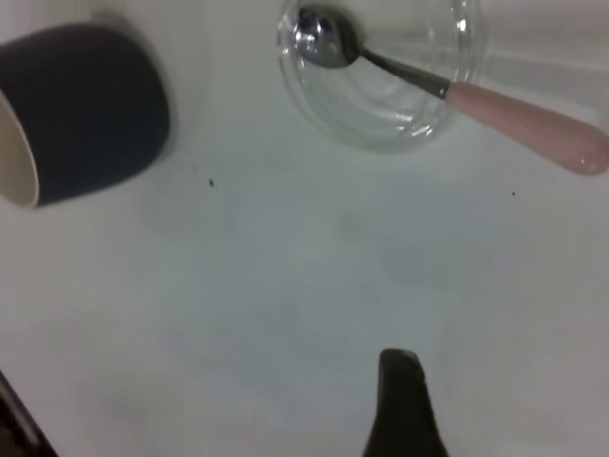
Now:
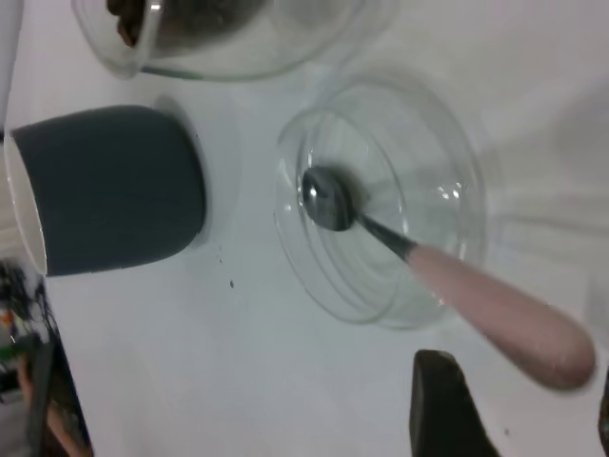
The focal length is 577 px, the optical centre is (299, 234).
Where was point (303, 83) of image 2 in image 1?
out of view
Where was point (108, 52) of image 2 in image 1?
out of view
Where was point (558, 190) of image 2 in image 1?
out of view
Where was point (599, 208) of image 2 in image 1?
out of view
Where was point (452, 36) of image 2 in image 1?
out of view
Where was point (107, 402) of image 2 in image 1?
[56, 379]
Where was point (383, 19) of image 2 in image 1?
out of view
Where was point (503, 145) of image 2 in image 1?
out of view
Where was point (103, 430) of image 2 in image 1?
[54, 412]
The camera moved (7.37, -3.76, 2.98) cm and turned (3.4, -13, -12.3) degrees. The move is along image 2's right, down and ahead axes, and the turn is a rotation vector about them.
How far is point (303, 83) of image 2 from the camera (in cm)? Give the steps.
Same point in image 1: out of view, so can't triangulate
Depth: about 23.0 cm
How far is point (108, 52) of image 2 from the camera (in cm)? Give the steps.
Same point in image 1: out of view, so can't triangulate
Depth: about 18.4 cm
